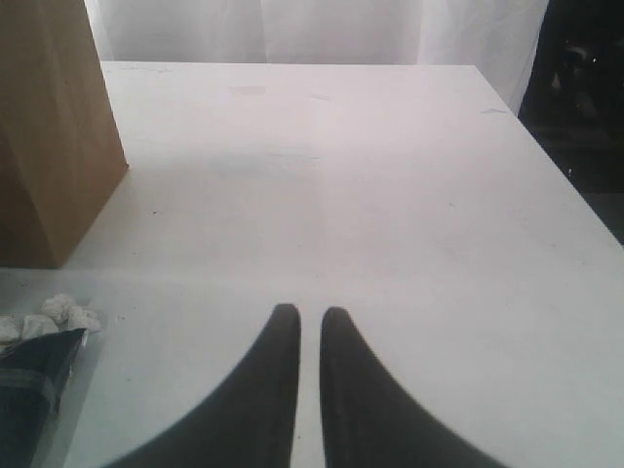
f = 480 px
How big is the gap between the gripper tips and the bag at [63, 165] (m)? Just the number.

0.305

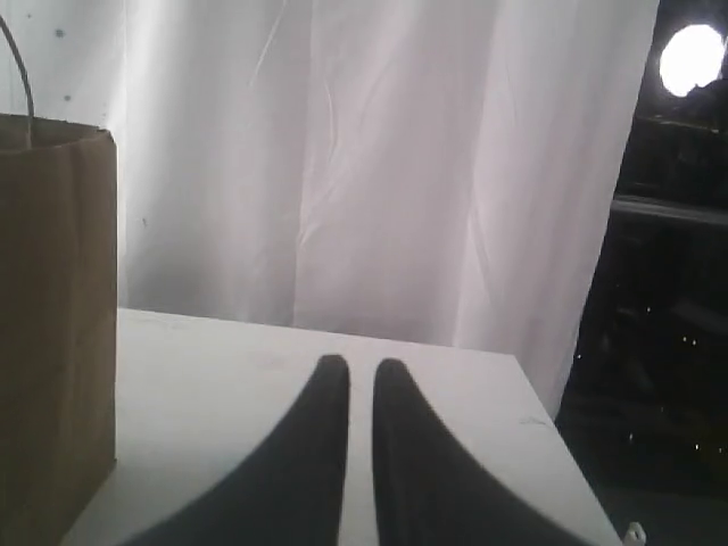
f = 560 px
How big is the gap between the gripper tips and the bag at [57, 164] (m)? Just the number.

0.265

